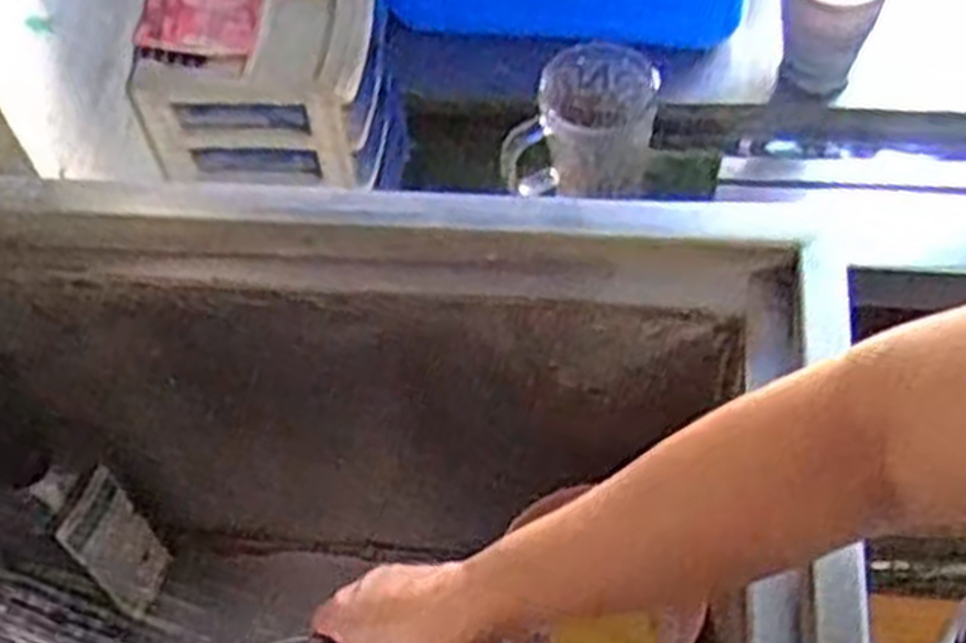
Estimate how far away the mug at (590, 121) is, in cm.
90.3
